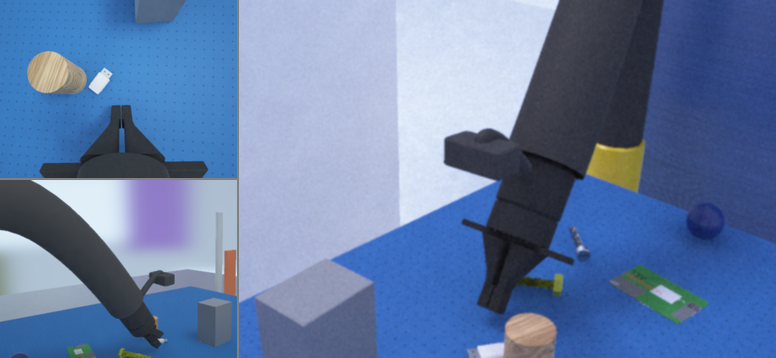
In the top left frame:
Q: What's the camera's distance to the cylinder at 55,74? I need it in metres. Tell me briefly.
A: Roughly 0.108m from the viewpoint.
Q: camera to the spot at pixel 30,111 distance pls
I need it in metres. Tell me briefly.
A: Estimated at 0.162m.
Q: So how far away from us is the plug at 101,81 in this picture? I need it in metres. Answer in a sentence.
A: It's roughly 0.151m from the lens.
Q: How far away does the spot at pixel 168,93 sit from the point where this was shot? I need it in metres. Answer in a sentence.
A: Its depth is about 0.154m.
Q: What's the camera's distance to the spot at pixel 207,41? I need it in metres. Tell me briefly.
A: 0.156m, roughly.
Q: Depth to the spot at pixel 81,38, please. I need it in metres. Tell me briefly.
A: About 0.165m.
Q: how far is the plug at 101,81 from the spot at pixel 81,38 in real life
I need it in metres. Answer in a sentence.
A: It comes to 0.071m.
